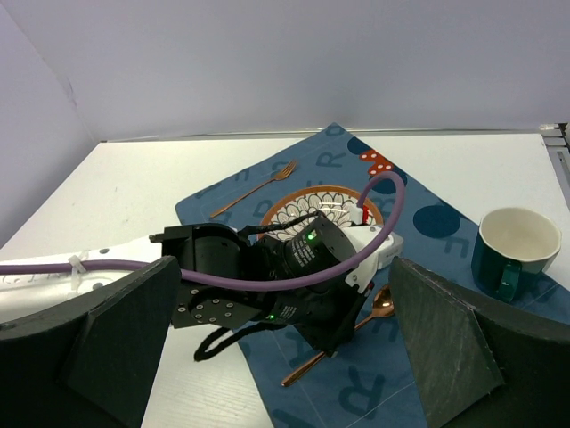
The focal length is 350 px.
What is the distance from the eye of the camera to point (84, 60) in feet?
2.80

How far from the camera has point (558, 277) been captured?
0.47 meters

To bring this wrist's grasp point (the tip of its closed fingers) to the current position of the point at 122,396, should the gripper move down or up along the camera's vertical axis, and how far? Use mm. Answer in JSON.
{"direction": "down", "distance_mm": 31}

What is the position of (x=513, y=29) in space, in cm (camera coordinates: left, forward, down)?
(-39.5, 59.2, -31.2)

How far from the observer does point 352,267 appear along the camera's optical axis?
0.885ft

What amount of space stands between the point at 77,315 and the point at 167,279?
5.3 centimetres

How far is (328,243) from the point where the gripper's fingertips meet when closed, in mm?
142

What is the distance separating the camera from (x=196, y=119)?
2.993ft

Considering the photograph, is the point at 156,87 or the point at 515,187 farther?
the point at 156,87

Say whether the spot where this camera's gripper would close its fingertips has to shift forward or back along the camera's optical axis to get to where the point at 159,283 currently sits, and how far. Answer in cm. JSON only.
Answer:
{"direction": "back", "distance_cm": 2.2}

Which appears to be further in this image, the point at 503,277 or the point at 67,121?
the point at 67,121

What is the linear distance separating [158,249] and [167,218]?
0.47m

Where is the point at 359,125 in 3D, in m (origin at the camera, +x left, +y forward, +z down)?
(-0.178, 0.807, -0.201)

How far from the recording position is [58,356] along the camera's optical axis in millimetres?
72

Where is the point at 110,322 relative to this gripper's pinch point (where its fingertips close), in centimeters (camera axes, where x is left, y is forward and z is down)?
(4.6, -5.7, 0.8)

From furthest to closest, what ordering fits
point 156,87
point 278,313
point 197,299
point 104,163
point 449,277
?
point 104,163 → point 156,87 → point 449,277 → point 278,313 → point 197,299

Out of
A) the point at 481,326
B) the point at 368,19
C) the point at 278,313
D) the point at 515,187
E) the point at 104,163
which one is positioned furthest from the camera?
the point at 104,163

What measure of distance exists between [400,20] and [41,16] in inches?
30.98

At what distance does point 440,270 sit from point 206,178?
0.51 meters

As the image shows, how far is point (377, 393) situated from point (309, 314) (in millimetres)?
162

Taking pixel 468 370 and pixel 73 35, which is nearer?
pixel 468 370

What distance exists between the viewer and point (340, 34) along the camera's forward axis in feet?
2.19

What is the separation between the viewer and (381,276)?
1.709 feet

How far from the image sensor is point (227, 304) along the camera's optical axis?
0.27 metres

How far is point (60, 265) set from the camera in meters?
0.26

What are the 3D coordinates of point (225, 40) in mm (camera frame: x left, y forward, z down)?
(118, 732, -361)

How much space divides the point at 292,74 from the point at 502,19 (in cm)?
38.9
